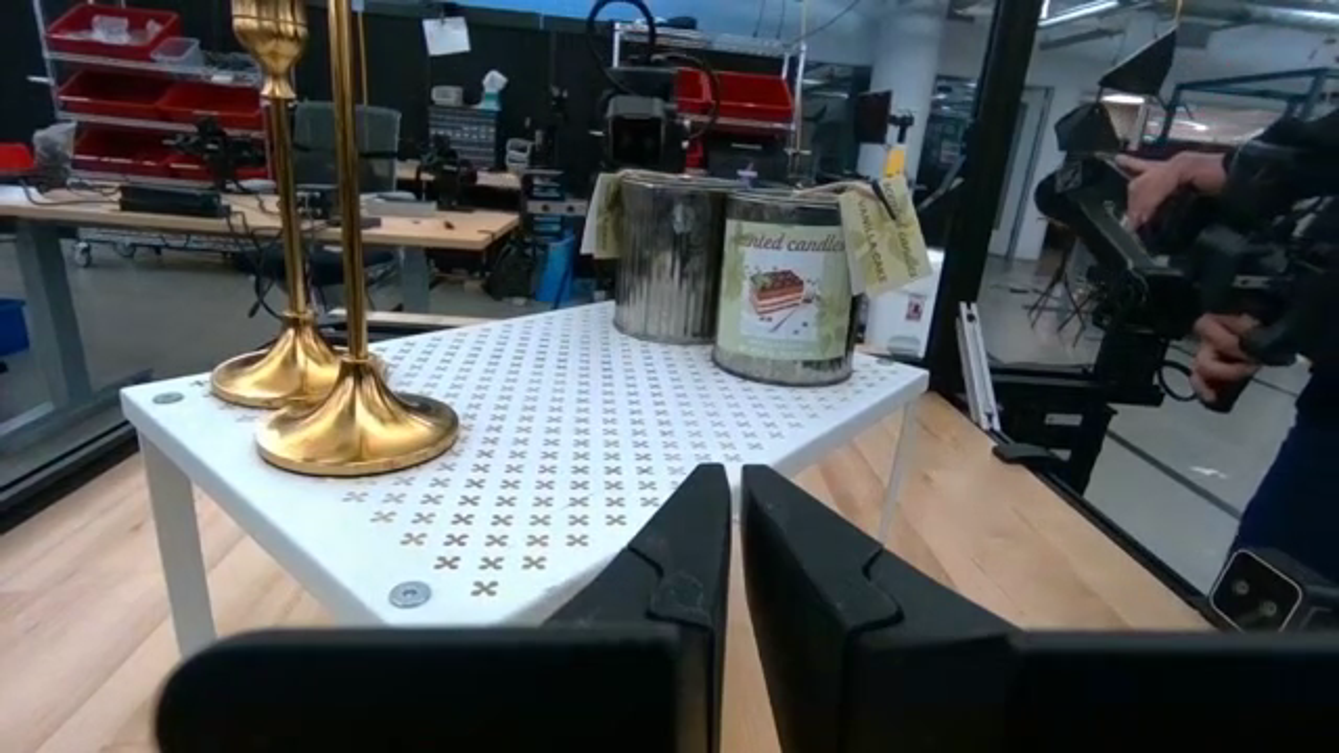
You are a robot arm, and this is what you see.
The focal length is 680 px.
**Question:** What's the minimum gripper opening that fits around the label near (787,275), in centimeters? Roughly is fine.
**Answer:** Around 6 centimeters across.

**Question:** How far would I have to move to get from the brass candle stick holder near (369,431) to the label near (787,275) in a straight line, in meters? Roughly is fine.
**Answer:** About 0.20 meters apart.

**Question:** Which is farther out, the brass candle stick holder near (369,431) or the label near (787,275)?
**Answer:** The label is the farther one.

